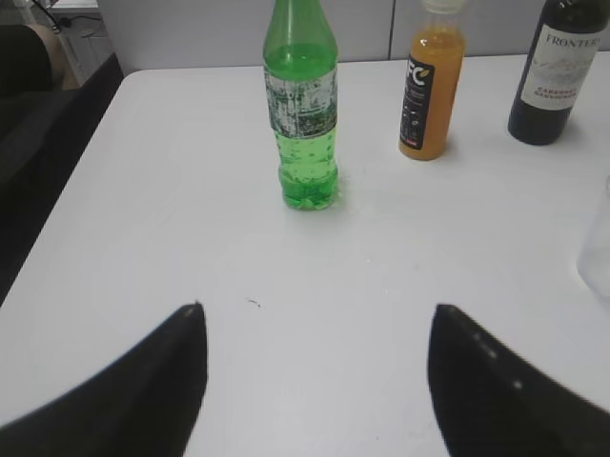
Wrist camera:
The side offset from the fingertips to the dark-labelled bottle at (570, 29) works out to 224 millimetres to the right.
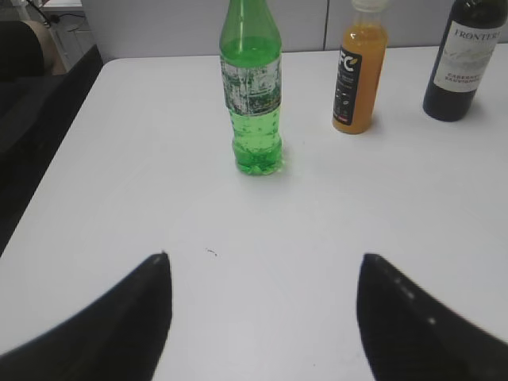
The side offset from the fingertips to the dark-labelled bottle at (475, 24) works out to 224 millimetres to the right.
